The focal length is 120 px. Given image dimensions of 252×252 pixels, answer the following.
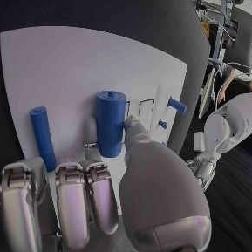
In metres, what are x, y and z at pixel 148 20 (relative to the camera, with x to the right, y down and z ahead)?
(0.034, -0.128, 0.152)

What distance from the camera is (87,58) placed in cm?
10.9

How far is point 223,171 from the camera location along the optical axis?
124.1cm

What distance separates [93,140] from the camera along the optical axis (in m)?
0.129

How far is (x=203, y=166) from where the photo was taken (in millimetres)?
327

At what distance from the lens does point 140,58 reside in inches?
6.44

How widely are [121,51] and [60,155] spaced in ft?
0.401

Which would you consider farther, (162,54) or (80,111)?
(162,54)

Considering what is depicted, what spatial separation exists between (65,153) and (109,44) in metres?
0.111

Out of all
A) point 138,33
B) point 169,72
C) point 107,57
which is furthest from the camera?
point 169,72

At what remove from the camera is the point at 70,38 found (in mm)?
91

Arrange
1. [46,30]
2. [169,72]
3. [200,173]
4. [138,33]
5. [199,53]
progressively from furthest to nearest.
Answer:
[199,53] > [200,173] > [169,72] > [138,33] > [46,30]

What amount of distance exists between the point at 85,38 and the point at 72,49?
1.6 cm

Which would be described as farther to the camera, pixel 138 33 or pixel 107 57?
pixel 138 33

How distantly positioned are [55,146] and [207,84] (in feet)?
5.750

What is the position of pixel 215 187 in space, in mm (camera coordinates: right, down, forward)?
(994, 508, 1000)

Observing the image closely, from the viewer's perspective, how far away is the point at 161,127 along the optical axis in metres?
0.296

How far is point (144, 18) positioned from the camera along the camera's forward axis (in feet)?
0.477

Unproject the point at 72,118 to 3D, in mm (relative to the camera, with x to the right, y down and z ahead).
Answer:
(-56, -8, 117)

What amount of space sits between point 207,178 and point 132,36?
15.02 inches

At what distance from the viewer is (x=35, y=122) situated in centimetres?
7.6

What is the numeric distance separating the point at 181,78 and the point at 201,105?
142.0 cm

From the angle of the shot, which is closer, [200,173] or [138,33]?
[138,33]
